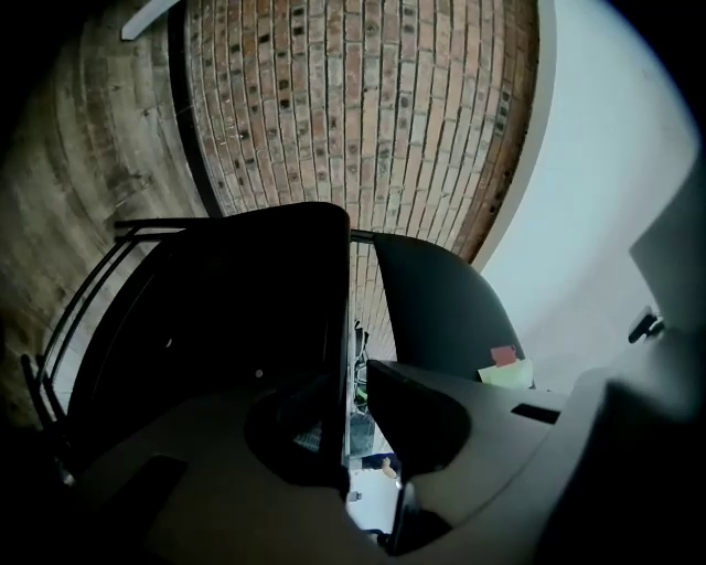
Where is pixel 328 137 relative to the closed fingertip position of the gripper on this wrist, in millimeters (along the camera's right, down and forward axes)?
(-88, -534, 355)

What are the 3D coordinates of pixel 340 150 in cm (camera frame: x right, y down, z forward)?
(-4.0, -44.7, 49.9)

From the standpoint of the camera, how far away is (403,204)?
646mm

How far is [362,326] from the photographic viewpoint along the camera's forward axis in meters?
1.383

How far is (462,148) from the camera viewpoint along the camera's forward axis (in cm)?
45.9

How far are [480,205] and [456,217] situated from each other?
0.132 meters

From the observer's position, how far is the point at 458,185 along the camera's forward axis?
567 millimetres

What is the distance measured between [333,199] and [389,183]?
23.0cm

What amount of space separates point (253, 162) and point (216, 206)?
0.286 meters

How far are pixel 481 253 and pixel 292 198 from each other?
0.936 m

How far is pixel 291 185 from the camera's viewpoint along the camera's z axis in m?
0.586

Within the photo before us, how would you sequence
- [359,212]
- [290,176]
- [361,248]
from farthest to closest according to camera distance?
[361,248] > [359,212] > [290,176]

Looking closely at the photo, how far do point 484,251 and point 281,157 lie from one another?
0.991 meters

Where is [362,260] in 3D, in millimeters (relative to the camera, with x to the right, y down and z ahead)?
(56, -91, 868)

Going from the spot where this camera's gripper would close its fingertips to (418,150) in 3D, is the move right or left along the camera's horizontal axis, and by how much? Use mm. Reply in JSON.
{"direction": "right", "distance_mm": 232}

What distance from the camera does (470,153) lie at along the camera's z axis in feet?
1.538

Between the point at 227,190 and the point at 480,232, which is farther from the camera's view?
the point at 480,232

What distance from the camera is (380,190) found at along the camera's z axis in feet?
1.983

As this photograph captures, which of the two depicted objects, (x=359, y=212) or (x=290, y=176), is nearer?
(x=290, y=176)

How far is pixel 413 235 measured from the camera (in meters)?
0.752

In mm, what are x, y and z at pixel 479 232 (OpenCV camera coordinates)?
(654, -236, 717)

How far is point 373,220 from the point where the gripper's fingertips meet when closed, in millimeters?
670

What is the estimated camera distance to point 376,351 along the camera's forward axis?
1.854 m

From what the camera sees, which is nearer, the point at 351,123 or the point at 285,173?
the point at 351,123

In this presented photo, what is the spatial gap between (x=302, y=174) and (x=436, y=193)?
1.760 ft

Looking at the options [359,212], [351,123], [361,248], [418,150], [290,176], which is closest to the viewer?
[351,123]
